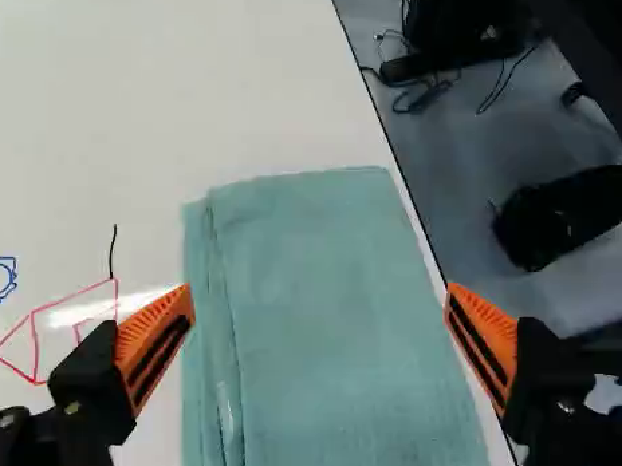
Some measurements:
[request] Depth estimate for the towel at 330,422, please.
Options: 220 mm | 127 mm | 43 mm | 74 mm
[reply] 220 mm
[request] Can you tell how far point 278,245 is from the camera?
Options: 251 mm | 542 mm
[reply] 251 mm
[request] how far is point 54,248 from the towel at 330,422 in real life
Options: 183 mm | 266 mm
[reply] 266 mm
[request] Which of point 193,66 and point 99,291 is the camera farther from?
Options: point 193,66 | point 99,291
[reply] point 193,66
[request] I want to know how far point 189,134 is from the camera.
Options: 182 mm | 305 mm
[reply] 305 mm
